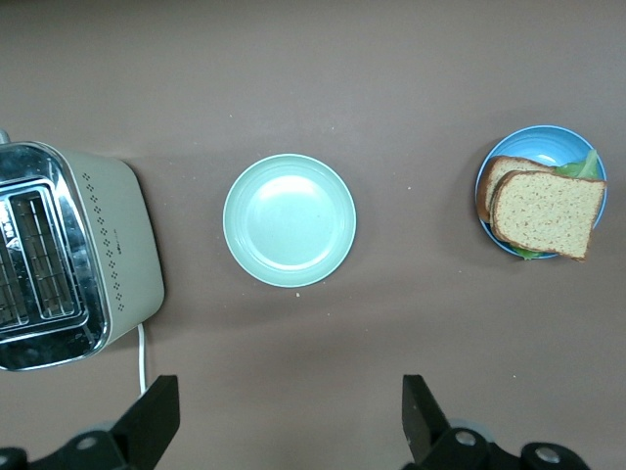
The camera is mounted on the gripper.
Q1. how far left-right is the toaster relative to the hand
Give it in inches. Round it. Format: JSON Count right as positive.
A1. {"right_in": -10}

Q2. Given the gripper's current pointing direction, how far ahead of the fingertips is the toaster, in inches? Round it. Format: JSON
A2. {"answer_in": 10}

